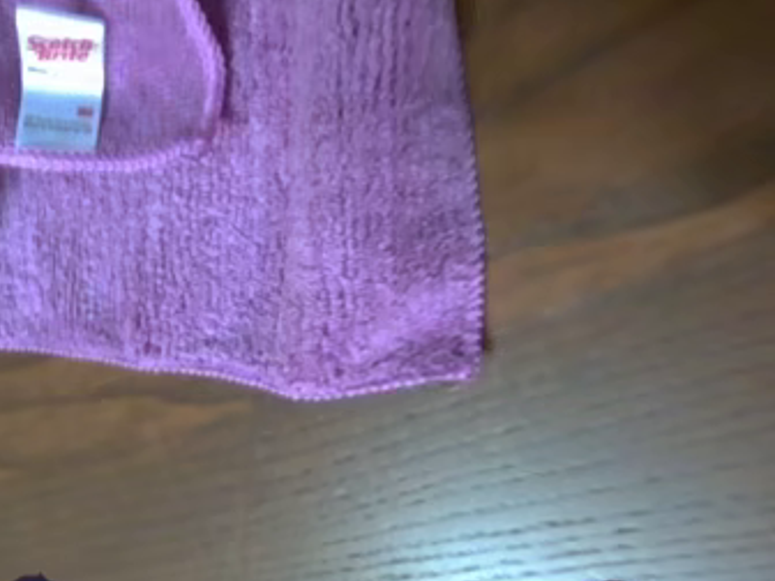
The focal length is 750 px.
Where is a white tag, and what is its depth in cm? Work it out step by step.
Position in the image: (63, 79)
Opposite edges: (61, 12), (61, 148)
Apparent size = 148 - 12 = 136 px
Physical size ≈ 3.2 cm
Depth = focal length × physical size / apparent size = 750 × 3.2 / 136 = 17.6 cm
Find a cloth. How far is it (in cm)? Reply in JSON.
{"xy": [243, 250], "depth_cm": 19.6}
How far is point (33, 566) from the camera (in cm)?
26.2
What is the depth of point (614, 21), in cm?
14.9
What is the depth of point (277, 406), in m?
0.203
